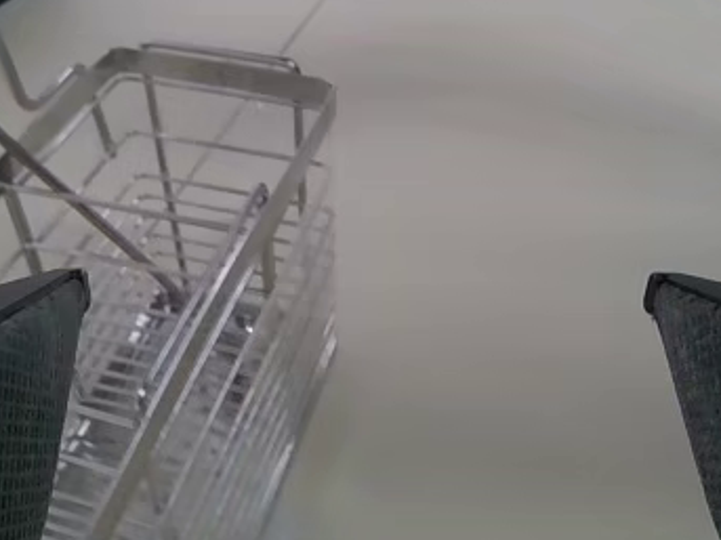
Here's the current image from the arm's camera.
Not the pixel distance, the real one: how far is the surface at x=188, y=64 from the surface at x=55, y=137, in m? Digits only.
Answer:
0.05
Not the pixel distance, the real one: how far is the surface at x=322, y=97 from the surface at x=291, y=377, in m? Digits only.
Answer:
0.10
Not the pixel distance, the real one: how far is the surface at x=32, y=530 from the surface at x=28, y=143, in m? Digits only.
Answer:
0.18
